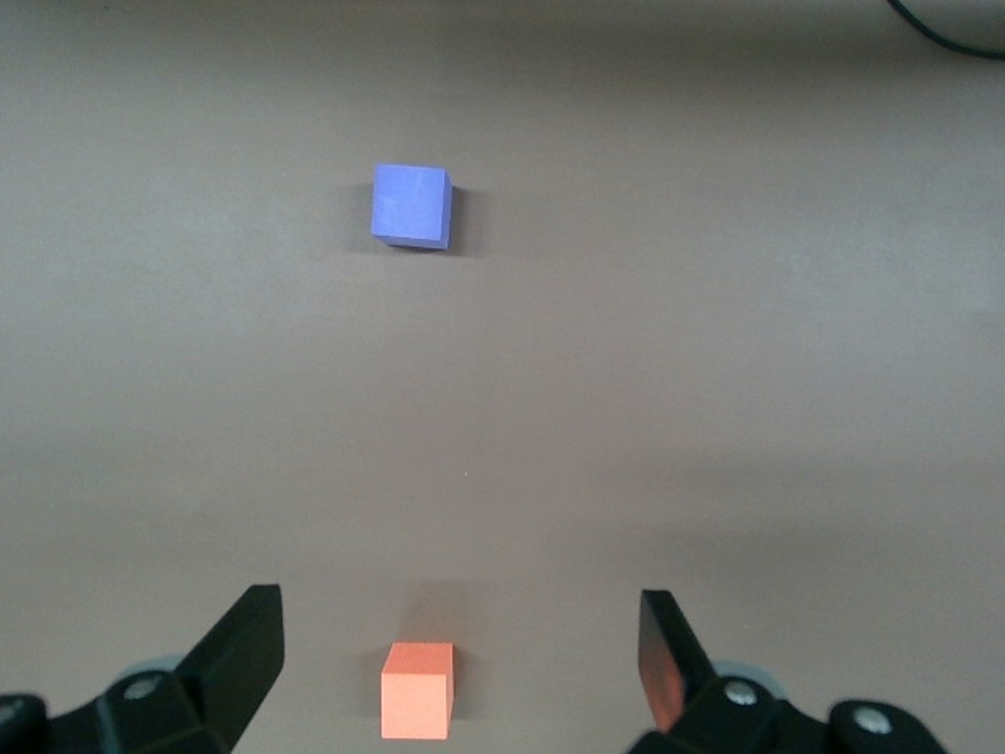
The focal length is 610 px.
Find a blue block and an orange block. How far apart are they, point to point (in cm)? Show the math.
Blue block: pixel (413, 195), depth: about 51.3 cm
Orange block: pixel (416, 676), depth: about 55.3 cm
Offset in the image plane: about 42.7 cm
Depth offset = 55.3 - 51.3 = 4.0 cm
Total distance = sqrt(offset in the image plane^2 + depth offset^2) = sqrt(42.7^2 + 4.0^2) = 42.9 cm
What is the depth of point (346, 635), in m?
0.61
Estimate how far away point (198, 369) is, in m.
0.59
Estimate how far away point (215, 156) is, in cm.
56.9
